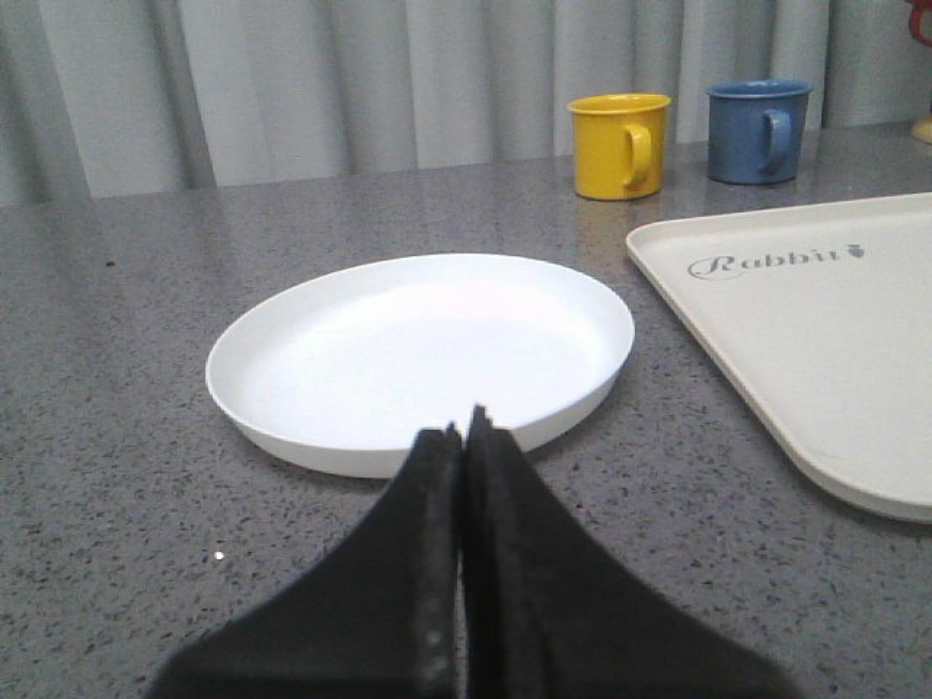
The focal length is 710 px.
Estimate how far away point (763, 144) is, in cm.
52.9
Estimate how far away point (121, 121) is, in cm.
66.2
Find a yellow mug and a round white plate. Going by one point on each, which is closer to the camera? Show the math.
Yellow mug: at (619, 130), depth ~ 51.5 cm
Round white plate: at (367, 356), depth ~ 34.1 cm
Compare the depths: 34.1 < 51.5
Answer: round white plate
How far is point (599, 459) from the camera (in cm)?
25.2
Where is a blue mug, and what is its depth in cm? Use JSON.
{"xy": [755, 115], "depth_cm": 52.4}
